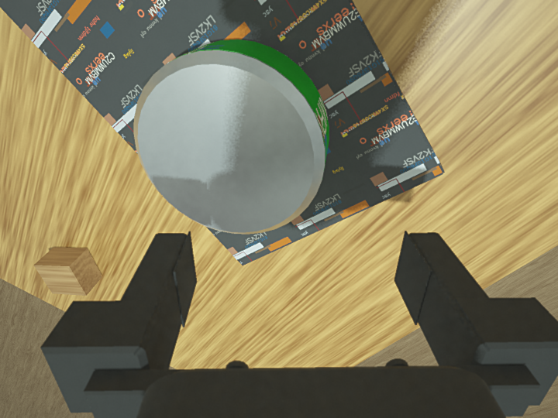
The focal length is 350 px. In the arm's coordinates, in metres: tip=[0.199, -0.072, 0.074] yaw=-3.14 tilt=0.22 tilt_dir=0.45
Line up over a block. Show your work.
Block: at (69, 271)
Spot straight below the gripper: (307, 205)
Error right in the picture ≈ -0.167 m
Error up in the picture ≈ -0.092 m
Picture right, in the arm's axes = (cos(yaw), sin(yaw)) = (cos(-3.14), sin(-3.14)) = (-1.000, -0.002)
Picture up, in the arm's axes = (-sin(yaw), cos(yaw)) = (0.002, -1.000)
Move = error right · picture right + error up · picture up = -0.167 · (-1.000, -0.002) + (-0.092) · (0.002, -1.000) = (0.167, 0.092) m
Goal = tip + move = (0.199, -0.072) + (0.167, 0.092) = (0.366, 0.020) m
Distance to move = √(0.167² + 0.092²) = 0.191 m
Lined up before the move (within 0.02 m)? 0.191 ≥ 0.02, so no
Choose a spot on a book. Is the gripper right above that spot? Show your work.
Book: at (300, 30)
Spot straight below the gripper: (307, 205)
Error right in the picture ≈ -0.011 m
Error up in the picture ≈ 0.066 m
Picture right, in the arm's axes = (cos(yaw), sin(yaw)) = (cos(-3.14), sin(-3.14)) = (-1.000, -0.002)
Picture up, in the arm's axes = (-sin(yaw), cos(yaw)) = (0.002, -1.000)
Move = error right · picture right + error up · picture up = -0.011 · (-1.000, -0.002) + 0.066 · (0.002, -1.000) = (0.011, -0.066) m
Goal = tip + move = (0.199, -0.072) + (0.011, -0.066) = (0.210, -0.138) m
Distance to move = √(0.011² + (-0.066)²) = 0.067 m
Lined up (within 0.02 m)? 0.067 ≥ 0.02, so no
